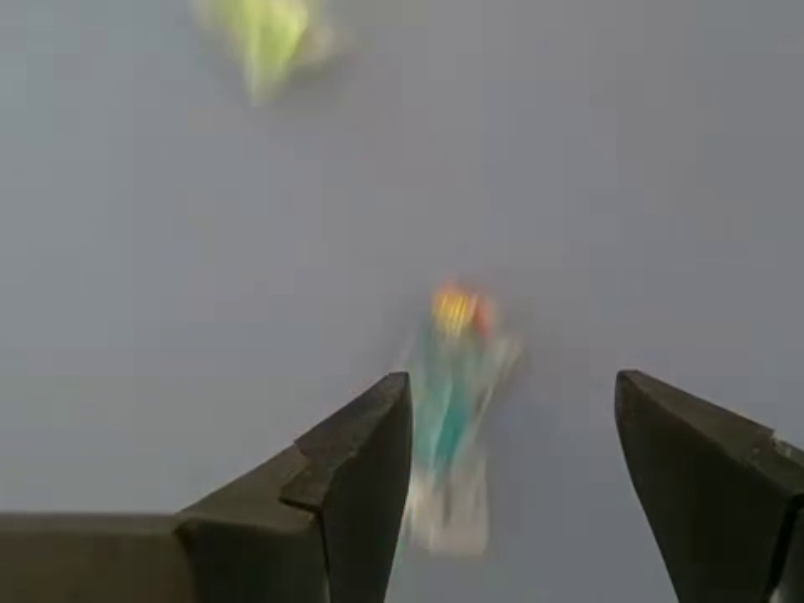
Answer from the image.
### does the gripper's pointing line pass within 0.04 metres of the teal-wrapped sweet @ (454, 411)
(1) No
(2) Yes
(2)

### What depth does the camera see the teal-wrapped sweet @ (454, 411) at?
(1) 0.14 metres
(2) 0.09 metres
(1)

